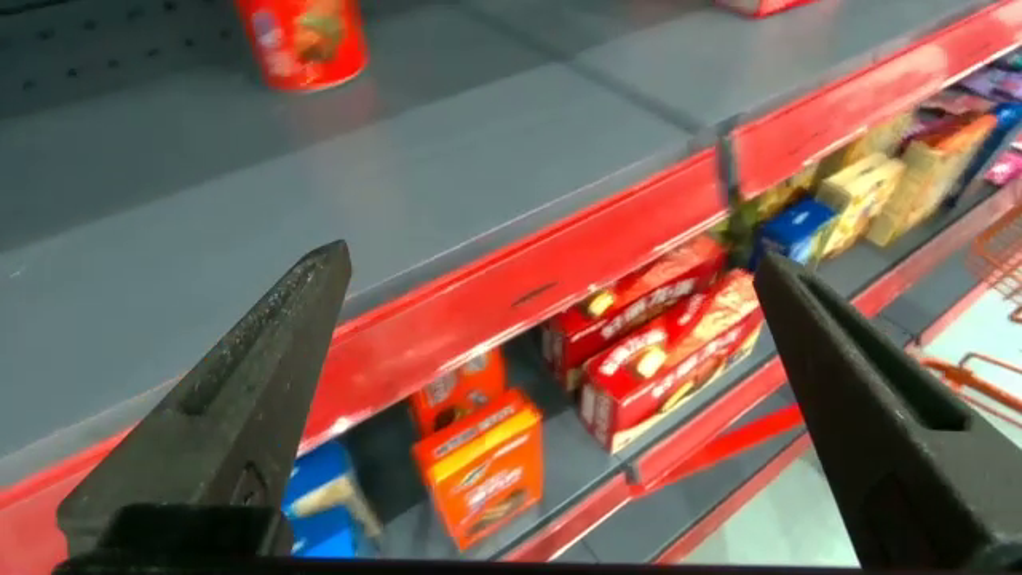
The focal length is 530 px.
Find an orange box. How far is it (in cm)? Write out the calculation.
Position in the image: (476, 457)
Endpoints: (434, 499), (540, 440)
Size in pixels = sqrt((540 - 434)^2 + (499 - 440)^2) = 121 px
Actual size: about 10.1 cm
Distance = focal length * actual size / size in pixels = 530 * 10.1 / 121 = 44.2 cm
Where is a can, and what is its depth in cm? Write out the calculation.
Position in the image: (307, 34)
Endpoints: (253, 45), (364, 45)
Size in pixels = 364 - 253 = 111 px
Actual size: about 6.6 cm
Distance = focal length * actual size / size in pixels = 530 * 6.6 / 111 = 31.5 cm
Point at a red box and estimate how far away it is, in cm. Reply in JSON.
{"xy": [650, 372], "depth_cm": 52.7}
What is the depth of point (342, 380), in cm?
21.2
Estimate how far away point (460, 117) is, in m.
0.31
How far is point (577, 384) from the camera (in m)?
0.63
